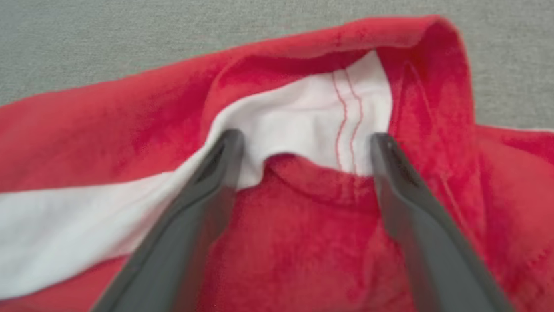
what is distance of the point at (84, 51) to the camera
approx. 8.2 in
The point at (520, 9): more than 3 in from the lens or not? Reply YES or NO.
YES
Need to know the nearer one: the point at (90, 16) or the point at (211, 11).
the point at (211, 11)
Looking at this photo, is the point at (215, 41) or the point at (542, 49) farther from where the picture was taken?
the point at (215, 41)
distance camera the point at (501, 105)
approx. 4.7 in
